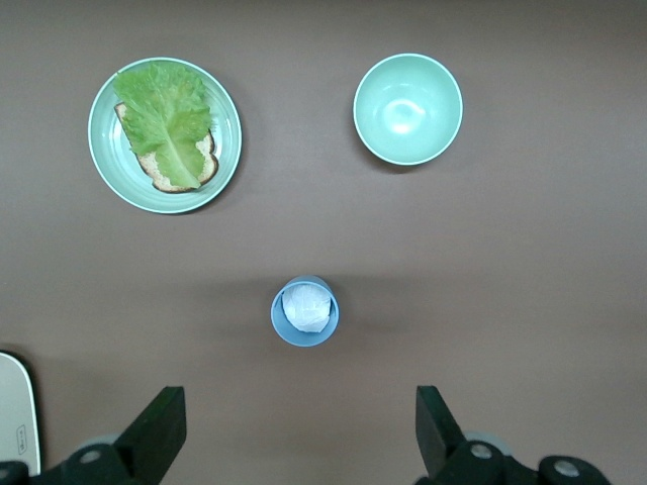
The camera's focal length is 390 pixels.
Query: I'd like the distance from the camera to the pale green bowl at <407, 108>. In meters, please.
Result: about 0.522 m
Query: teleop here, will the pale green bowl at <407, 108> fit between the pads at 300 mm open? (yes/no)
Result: yes
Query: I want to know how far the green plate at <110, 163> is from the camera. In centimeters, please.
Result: about 52.3 cm
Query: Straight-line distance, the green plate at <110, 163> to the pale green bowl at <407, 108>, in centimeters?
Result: about 40.5 cm
